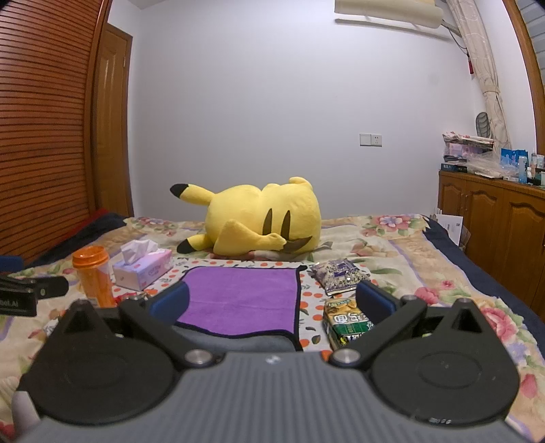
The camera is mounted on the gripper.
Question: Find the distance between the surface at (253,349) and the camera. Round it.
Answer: It's about 0.34 m away.

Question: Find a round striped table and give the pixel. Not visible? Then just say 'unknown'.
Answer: unknown

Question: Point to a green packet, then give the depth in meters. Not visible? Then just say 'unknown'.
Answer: (347,323), 0.37 m

